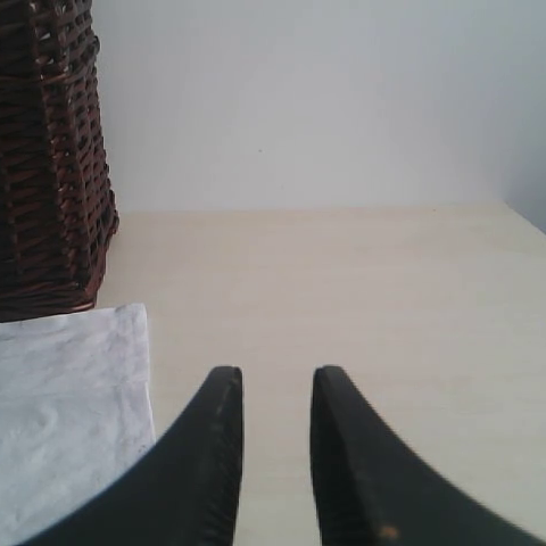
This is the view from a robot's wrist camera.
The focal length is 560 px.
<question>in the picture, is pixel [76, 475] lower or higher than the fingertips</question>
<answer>lower</answer>
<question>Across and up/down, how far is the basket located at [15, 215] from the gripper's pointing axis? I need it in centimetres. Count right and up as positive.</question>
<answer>[-19.2, -5.2]</answer>
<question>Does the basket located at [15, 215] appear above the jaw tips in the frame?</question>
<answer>yes</answer>
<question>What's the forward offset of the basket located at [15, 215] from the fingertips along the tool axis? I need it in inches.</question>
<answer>12.2</answer>
